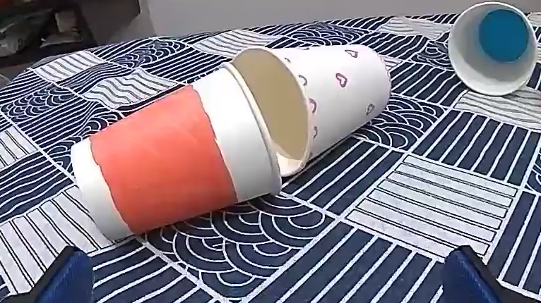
Question: When swapping the orange-banded cup at pixel <168, 163> and the heart-print cup at pixel <330, 100>, which object travels toward the right of the frame: the heart-print cup at pixel <330, 100> or the orange-banded cup at pixel <168, 163>?
a. the orange-banded cup
b. the heart-print cup
Answer: a. the orange-banded cup

Question: Along the camera's left-right direction, which way would the heart-print cup at pixel <330, 100> have to move to get closer to the orange-banded cup at pixel <168, 163>: left or right?
a. left
b. right
Answer: a. left

